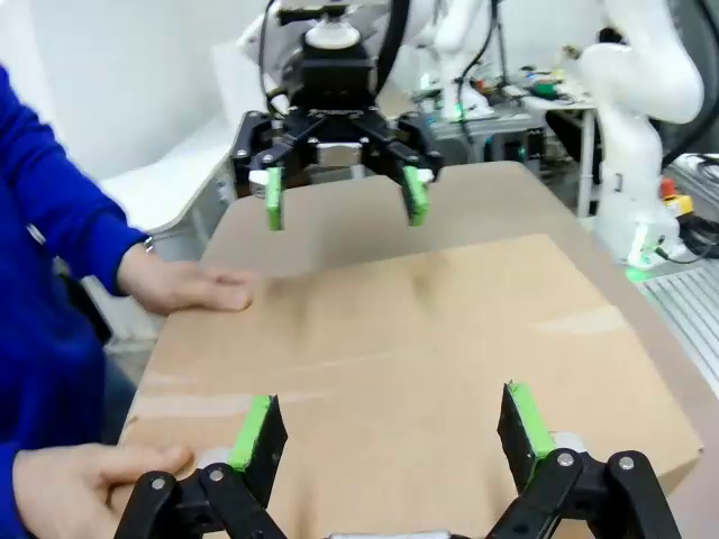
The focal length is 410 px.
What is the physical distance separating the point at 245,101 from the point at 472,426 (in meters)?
1.92

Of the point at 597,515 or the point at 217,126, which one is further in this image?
the point at 217,126

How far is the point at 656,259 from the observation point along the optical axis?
0.61 m

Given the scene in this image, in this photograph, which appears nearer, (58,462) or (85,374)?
(58,462)

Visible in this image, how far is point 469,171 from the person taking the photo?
2.428 feet

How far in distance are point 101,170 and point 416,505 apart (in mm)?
1907

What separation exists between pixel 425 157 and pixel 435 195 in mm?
396

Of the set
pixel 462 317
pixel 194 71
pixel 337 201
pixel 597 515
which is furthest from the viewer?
pixel 194 71

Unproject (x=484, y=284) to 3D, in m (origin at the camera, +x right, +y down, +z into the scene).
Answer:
(0.095, 0.007, 0.301)

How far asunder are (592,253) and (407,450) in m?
0.41

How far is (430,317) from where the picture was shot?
28.3 cm

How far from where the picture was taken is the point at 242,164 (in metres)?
0.27

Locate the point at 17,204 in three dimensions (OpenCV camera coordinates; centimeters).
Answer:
(-37.0, -7.6, 32.4)

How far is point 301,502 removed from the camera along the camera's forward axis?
184mm

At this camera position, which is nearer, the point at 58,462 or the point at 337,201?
the point at 58,462

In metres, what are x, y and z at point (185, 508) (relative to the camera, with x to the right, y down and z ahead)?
(-0.047, 0.063, 0.091)

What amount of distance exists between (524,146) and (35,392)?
5.870ft

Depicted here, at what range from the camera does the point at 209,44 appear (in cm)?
236.2

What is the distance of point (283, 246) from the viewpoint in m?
0.61

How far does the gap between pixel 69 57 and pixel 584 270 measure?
1.96 m

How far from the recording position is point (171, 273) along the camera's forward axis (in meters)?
0.35

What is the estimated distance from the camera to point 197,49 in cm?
237.1

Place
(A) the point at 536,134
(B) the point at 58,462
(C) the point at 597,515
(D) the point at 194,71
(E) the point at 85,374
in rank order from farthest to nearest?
(D) the point at 194,71
(A) the point at 536,134
(E) the point at 85,374
(B) the point at 58,462
(C) the point at 597,515
